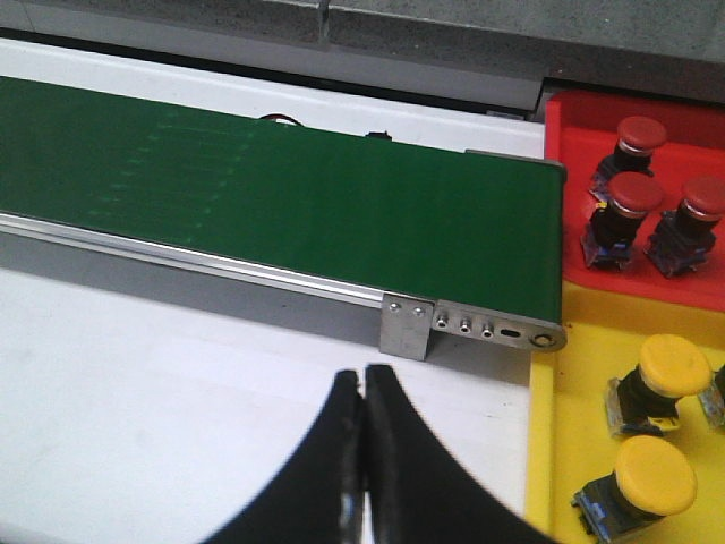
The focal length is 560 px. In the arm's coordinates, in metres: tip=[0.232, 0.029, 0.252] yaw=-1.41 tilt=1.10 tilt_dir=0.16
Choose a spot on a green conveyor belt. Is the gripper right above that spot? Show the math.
Green conveyor belt: at (399, 218)
Where the gripper would land: below the image
Error right in the image: about 0.022 m
Error up in the image: about 0.231 m
Image right, in the arm's axes = (cos(yaw), sin(yaw)) = (cos(-1.41), sin(-1.41)) = (0.160, -0.987)
Image up, in the arm's axes = (-sin(yaw), cos(yaw)) = (0.987, 0.160)
Move = error right * image right + error up * image up = 0.022 * (0.160, -0.987) + 0.231 * (0.987, 0.160) = (0.232, 0.015) m
Target = tip + move = (0.232, 0.029) + (0.232, 0.015) = (0.464, 0.044) m
Distance to move = sqrt(0.232^2 + 0.015^2) = 0.232 m
Lined up (within 0.02 m)? 0.232 >= 0.02, so no
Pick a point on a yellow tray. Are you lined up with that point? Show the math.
Yellow tray: at (572, 448)
Where the gripper would land: below the image
Error right in the image: about 0.127 m
Error up in the image: about 0.097 m
Image right, in the arm's axes = (cos(yaw), sin(yaw)) = (cos(-1.41), sin(-1.41)) = (0.160, -0.987)
Image up, in the arm's axes = (-sin(yaw), cos(yaw)) = (0.987, 0.160)
Move = error right * image right + error up * image up = 0.127 * (0.160, -0.987) + 0.097 * (0.987, 0.160) = (0.116, -0.110) m
Target = tip + move = (0.232, 0.029) + (0.116, -0.110) = (0.348, -0.081) m
Distance to move = sqrt(0.116^2 + (-0.110)^2) = 0.160 m
Lined up (within 0.02 m)? 0.160 >= 0.02, so no
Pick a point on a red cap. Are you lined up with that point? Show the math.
Red cap: at (642, 133)
Where the gripper would land: below the image
Error right in the image: about 0.218 m
Error up in the image: about 0.317 m
Image right, in the arm's axes = (cos(yaw), sin(yaw)) = (cos(-1.41), sin(-1.41)) = (0.160, -0.987)
Image up, in the arm's axes = (-sin(yaw), cos(yaw)) = (0.987, 0.160)
Move = error right * image right + error up * image up = 0.218 * (0.160, -0.987) + 0.317 * (0.987, 0.160) = (0.348, -0.164) m
Target = tip + move = (0.232, 0.029) + (0.348, -0.164) = (0.580, -0.135) m
Distance to move = sqrt(0.348^2 + (-0.164)^2) = 0.385 m
Lined up (within 0.02 m)? 0.385 >= 0.02, so no
